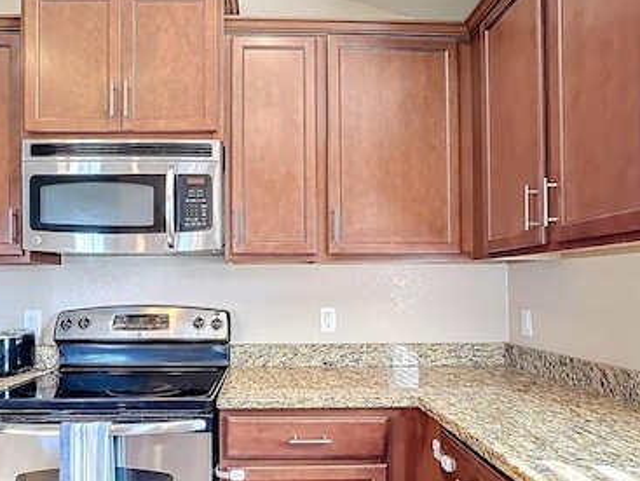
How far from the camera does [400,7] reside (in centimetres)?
250

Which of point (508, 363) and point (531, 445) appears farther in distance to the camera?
point (508, 363)

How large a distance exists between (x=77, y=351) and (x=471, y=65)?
1.94 meters

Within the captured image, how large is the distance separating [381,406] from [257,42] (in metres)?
1.39

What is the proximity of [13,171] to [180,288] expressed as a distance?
795 millimetres

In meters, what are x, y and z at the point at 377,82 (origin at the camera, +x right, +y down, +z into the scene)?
(0.21, -0.59, 2.21)

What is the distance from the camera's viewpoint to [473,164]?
2.19 meters

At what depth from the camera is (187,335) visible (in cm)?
231

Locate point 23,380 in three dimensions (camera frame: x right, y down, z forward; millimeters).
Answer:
(-1100, 521, 1967)

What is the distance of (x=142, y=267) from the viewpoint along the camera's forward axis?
7.83 ft

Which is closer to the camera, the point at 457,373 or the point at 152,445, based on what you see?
the point at 152,445

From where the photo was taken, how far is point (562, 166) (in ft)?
4.89

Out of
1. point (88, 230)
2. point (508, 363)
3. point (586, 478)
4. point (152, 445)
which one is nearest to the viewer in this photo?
point (586, 478)

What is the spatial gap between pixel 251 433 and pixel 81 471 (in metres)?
0.53

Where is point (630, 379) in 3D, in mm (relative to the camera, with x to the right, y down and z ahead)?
(886, 404, 1654)

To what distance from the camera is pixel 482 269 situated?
252 centimetres

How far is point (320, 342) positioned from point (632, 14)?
1631 mm

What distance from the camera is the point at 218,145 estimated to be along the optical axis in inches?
80.3

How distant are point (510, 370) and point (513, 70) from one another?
47.3 inches

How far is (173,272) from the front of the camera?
2.39 m

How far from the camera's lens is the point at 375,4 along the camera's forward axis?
2539 millimetres

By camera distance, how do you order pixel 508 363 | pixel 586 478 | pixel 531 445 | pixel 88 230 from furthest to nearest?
pixel 508 363 > pixel 88 230 > pixel 531 445 > pixel 586 478

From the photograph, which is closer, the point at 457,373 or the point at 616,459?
the point at 616,459
